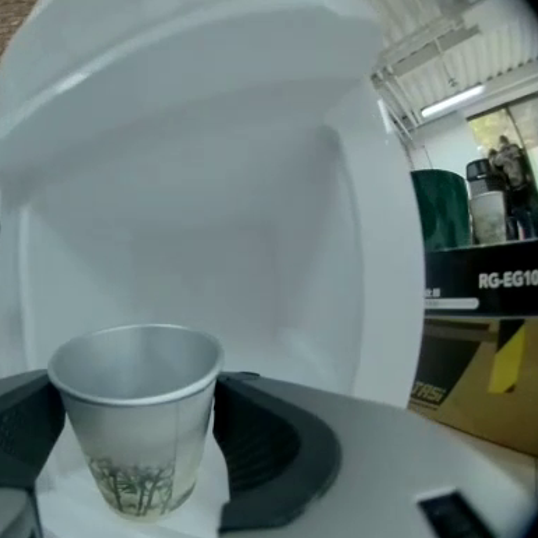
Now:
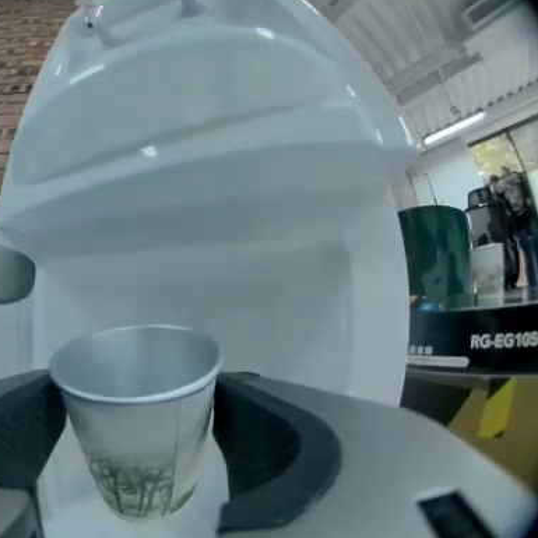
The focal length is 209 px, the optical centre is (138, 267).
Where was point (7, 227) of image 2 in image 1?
out of view
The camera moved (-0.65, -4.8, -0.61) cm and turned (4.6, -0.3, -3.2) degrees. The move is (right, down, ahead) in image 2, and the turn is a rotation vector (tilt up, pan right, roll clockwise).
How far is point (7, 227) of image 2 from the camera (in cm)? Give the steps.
In image 1: out of view, so can't triangulate
Depth ~ 17.7 cm
